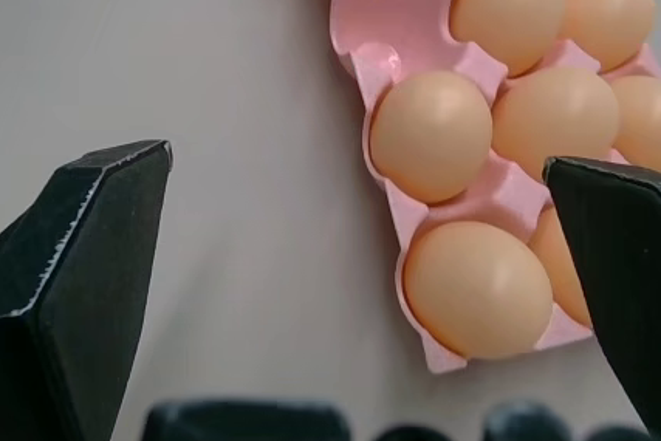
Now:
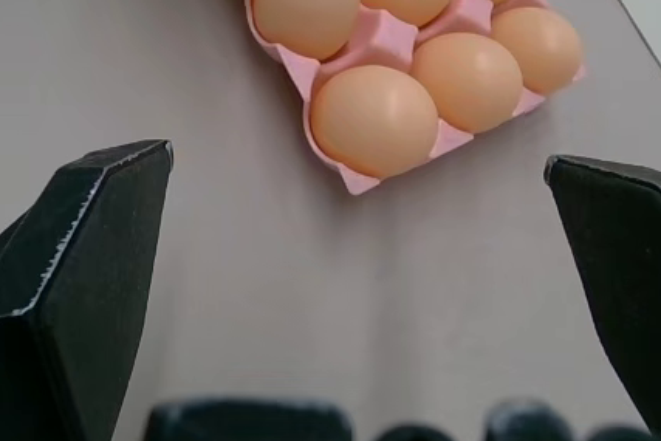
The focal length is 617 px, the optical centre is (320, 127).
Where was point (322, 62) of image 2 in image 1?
[431, 207]
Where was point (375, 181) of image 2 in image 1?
[461, 362]
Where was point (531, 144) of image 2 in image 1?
out of view
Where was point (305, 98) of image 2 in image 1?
[403, 245]
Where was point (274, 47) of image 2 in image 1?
[383, 181]
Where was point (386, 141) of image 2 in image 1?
[483, 318]
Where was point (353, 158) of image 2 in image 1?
[441, 327]
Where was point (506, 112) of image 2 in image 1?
hidden
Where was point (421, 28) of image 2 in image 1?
hidden
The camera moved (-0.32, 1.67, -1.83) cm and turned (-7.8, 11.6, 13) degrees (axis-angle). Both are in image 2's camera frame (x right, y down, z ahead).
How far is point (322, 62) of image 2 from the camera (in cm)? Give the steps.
Same point in image 1: (431, 207)
Lens distortion: small
Without the rotation = (431, 207) rotated by (7.8, -11.6, -13) degrees = (311, 110)
Disparity in y = 110 - 62 = 48 px
Pixels from centre = 110 - 127 = -17 px
Depth = (focal length * move down - pixels from centre * move ahead) / disparity = (617 * 1.67 - (-17) * (-1.83)) / 48 = (1030.39 - 31.11) / 48 = 999.28 / 48 = 20.8 cm
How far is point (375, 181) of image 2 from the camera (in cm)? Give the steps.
Same point in image 1: (461, 362)
Lens distortion: small
Without the rotation = (461, 362) rotated by (7.8, -11.6, -13) degrees = (368, 244)
Disparity in y = 244 - 181 = 63 px
Pixels from centre = 244 - 127 = 117 px
Depth = (focal length * move down - pixels from centre * move ahead) / disparity = (617 * 1.67 - 117 * (-1.83)) / 63 = (1030.39 - (-214.11)) / 63 = 1244.5 / 63 = 19.8 cm
